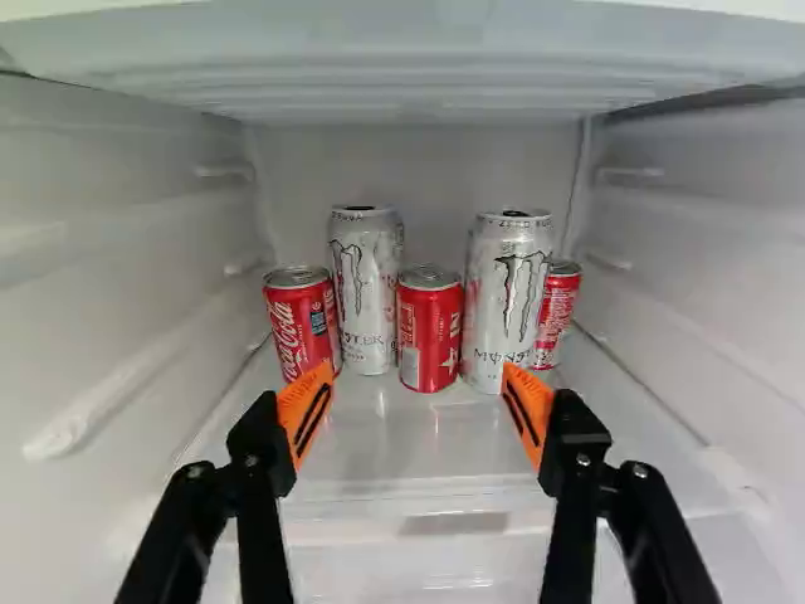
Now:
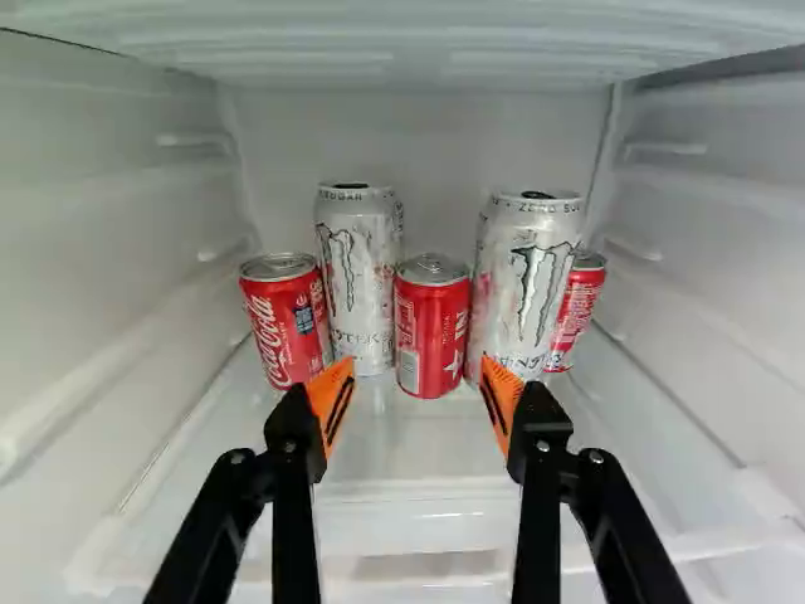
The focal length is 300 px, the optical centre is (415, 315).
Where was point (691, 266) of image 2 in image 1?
[654, 271]
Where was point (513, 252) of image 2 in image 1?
[496, 260]
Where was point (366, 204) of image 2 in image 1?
[372, 223]
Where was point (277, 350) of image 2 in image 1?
[294, 350]
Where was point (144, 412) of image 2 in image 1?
[180, 402]
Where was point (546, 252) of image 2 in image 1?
[523, 260]
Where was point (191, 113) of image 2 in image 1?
[222, 149]
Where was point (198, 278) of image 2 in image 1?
[224, 289]
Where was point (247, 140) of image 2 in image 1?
[266, 169]
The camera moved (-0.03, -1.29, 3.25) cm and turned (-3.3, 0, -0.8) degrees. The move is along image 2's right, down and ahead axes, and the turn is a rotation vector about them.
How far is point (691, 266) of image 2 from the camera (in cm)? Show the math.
Same point in image 1: (654, 271)
Lens distortion: small
With the camera's turn undone = (654, 271) rotated by (3.3, 0, 0.8) degrees = (657, 257)
Disparity in x = 657 - 691 = -34 px
Pixels from centre = 657 - 415 = 242 px
Depth = (focal length * move right - pixels from centre * move ahead) / disparity = (300 * (-0.03) - 242 * 3.25) / (-34) = (-9 - 786.5) / (-34) = -795.5 / (-34) = 23.4 cm
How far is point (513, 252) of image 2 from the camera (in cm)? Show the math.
Same point in image 1: (496, 260)
Lens distortion: small
With the camera's turn undone = (496, 260) rotated by (3.3, 0, 0.8) degrees = (498, 243)
Disparity in x = 498 - 513 = -15 px
Pixels from centre = 498 - 415 = 83 px
Depth = (focal length * move right - pixels from centre * move ahead) / disparity = (300 * (-0.03) - 83 * 3.25) / (-15) = (-9 - 269.75) / (-15) = -278.75 / (-15) = 18.6 cm
